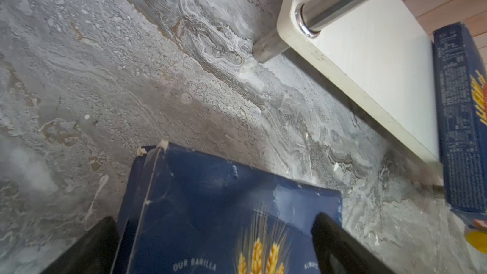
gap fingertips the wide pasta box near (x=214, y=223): 8 millimeters
